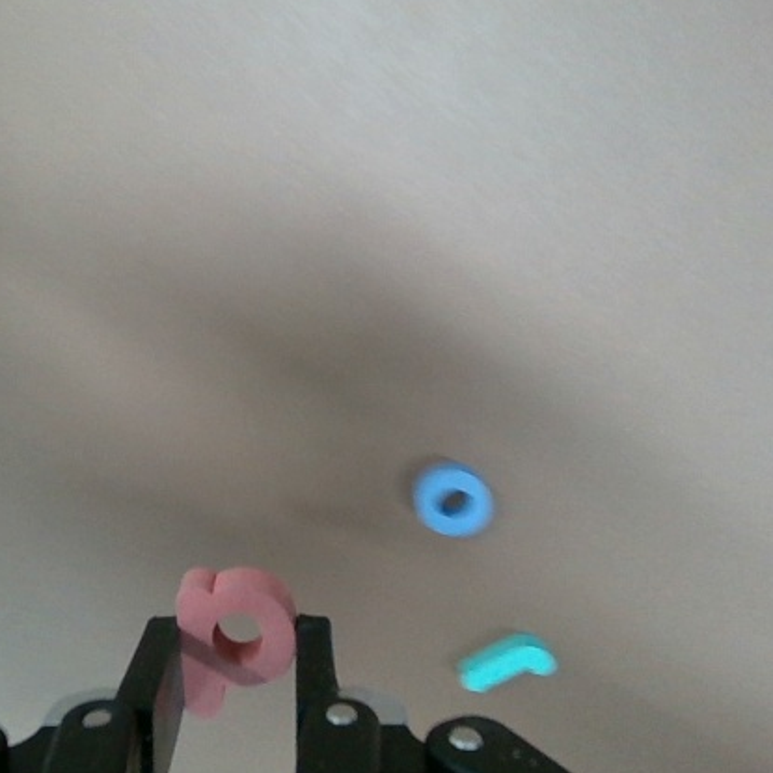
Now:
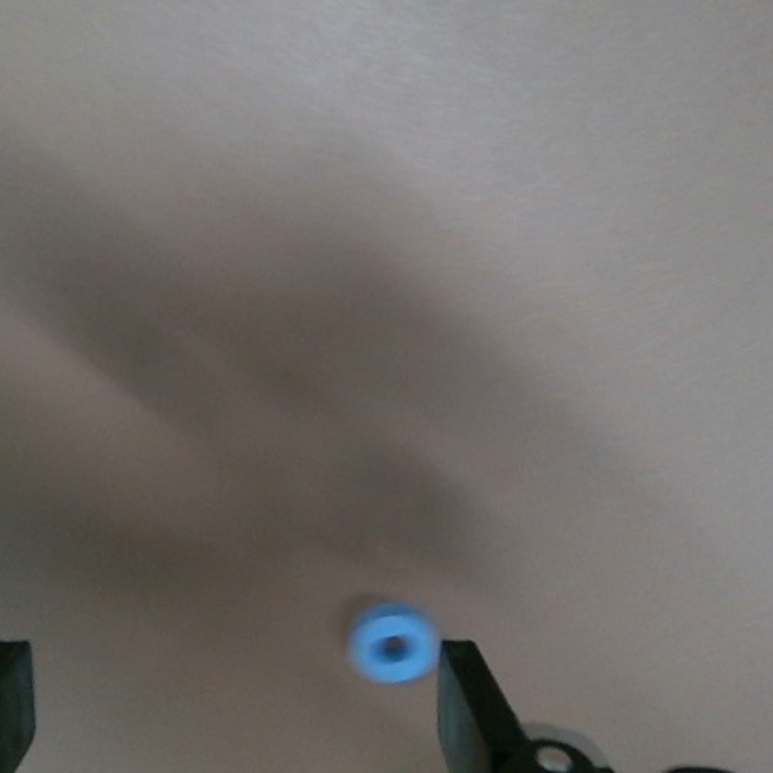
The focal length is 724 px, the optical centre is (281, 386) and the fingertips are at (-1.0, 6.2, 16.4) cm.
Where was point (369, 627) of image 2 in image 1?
[431, 483]
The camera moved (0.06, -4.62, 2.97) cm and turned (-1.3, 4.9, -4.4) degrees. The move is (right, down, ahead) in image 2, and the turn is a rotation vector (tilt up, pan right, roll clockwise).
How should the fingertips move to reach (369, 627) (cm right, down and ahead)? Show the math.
Match in image 1: (431, 483)
Lens distortion: small
Without the rotation = (431, 483) rotated by (1.3, -4.9, 4.4) degrees = (360, 474)
Disparity in y = 474 - 627 = -153 px
Pixels from centre = 474 - 386 = 88 px
Depth = (focal length · move down - pixels from centre · move ahead) / disparity = (724 · (-4.62) - 88 · 2.97) / (-153) = (-3344.88 - 261.36) / (-153) = -3606.24 / (-153) = 23.6 cm
Right of the camera = (x - centre x) · depth / focal length = (369 - 281) · 23.6 / 724 = 2.9 cm
Down from the camera = (y - centre y) · depth / focal length = (627 - 386) · 23.6 / 724 = 7.9 cm
Offset = (right, down, depth) - fingertips = (2.9, 7.9, 23.6) - (-1.0, 6.2, 16.4) = (3.9, 1.7, 7.2) cm
Between the fingers? no
